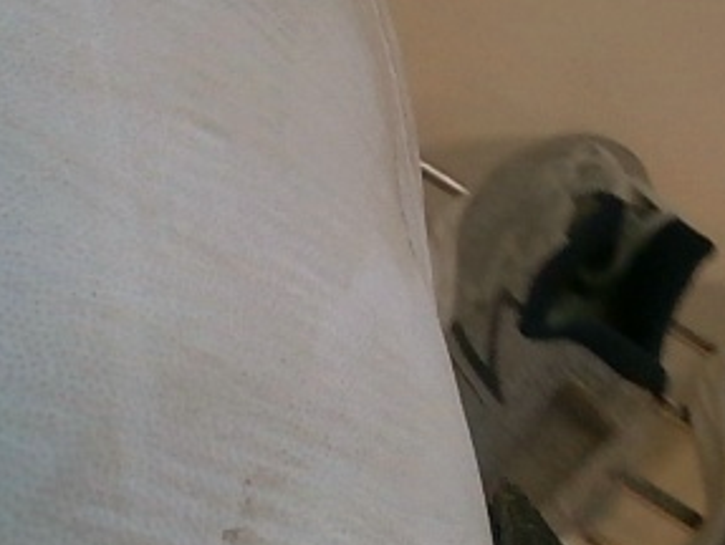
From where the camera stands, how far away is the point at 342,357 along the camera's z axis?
0.075 metres

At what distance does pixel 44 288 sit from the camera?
6.2 cm

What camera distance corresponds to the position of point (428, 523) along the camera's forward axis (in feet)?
0.247

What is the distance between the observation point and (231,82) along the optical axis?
7.7 centimetres

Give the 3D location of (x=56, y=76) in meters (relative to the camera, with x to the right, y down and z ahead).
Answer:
(-0.020, -0.013, 0.068)

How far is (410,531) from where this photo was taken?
0.074 meters

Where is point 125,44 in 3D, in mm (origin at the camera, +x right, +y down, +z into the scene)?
(-17, -16, 72)

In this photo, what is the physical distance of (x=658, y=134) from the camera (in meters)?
0.447

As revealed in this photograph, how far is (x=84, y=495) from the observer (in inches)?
2.34

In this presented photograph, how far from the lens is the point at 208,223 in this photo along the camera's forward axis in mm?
70

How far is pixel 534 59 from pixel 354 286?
395mm

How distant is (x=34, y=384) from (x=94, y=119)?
19 millimetres

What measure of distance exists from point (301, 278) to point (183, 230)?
1.0 centimetres

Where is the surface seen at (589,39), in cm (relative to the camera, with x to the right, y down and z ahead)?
(9.9, -10.2, 43.8)

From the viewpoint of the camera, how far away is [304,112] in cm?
8.2

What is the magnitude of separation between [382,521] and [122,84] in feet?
0.118
